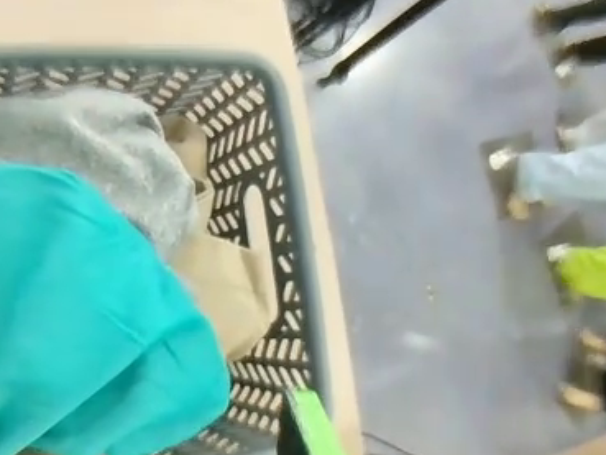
<question>Is point x=171, y=209 more remote from the camera than point x=87, y=36?</question>
<answer>no</answer>
<question>So how far away from us is point x=391, y=431 in this picture (cm)? Roughly is fine.</question>
<answer>162 cm</answer>
<question>Determine whether point x=59, y=20 or point x=291, y=178 is closer to the camera.</question>
<answer>point x=291, y=178</answer>
<question>How much is the distance from point x=291, y=178 to point x=304, y=237 (cm)? Roughly is fine.</question>
<answer>3 cm</answer>
